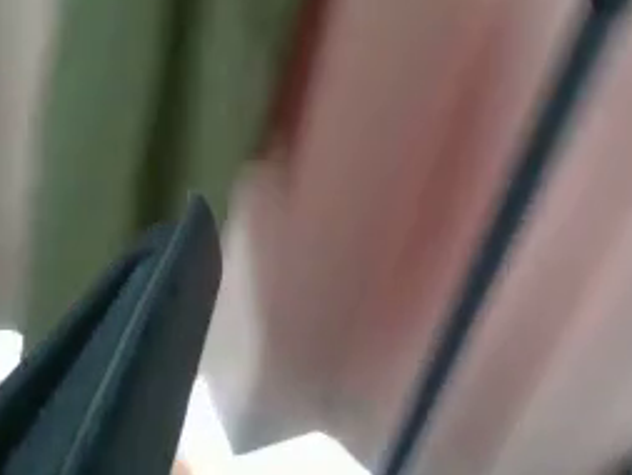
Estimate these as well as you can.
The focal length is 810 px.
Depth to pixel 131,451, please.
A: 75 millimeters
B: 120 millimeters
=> B: 120 millimeters
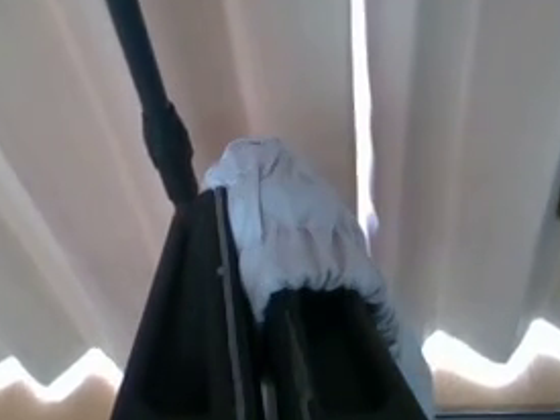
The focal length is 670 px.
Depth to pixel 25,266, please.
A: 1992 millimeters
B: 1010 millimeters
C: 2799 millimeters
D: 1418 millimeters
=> B: 1010 millimeters
